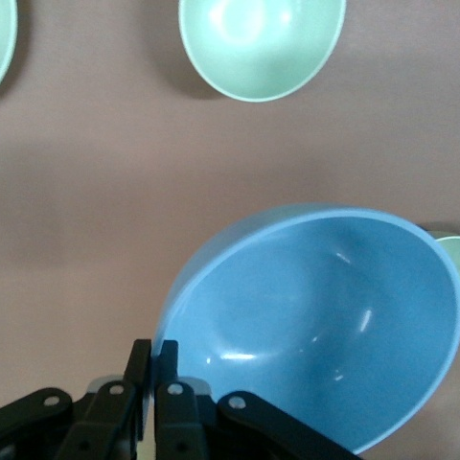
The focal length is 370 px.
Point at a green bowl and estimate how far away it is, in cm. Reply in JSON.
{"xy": [257, 50], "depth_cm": 34.5}
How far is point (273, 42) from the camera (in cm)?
34.2
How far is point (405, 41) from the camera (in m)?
0.370
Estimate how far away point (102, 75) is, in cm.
35.1
